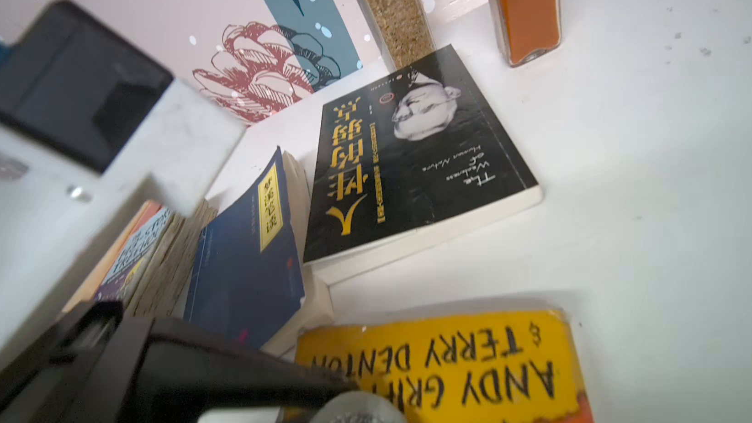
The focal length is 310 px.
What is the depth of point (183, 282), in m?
0.270
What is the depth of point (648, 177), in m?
0.146
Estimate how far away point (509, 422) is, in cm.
10.1
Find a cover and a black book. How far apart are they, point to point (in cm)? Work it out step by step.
Cover: pixel (246, 293), depth ≈ 19.9 cm
Black book: pixel (423, 172), depth ≈ 20.1 cm
Gap across the image ≈ 13.6 cm
Depth gap = 20.1 - 19.9 = 0.2 cm
Straight-line distance = sqrt(gap across the image^2 + depth gap^2) = sqrt(13.6^2 + 0.2^2) = 13.6 cm
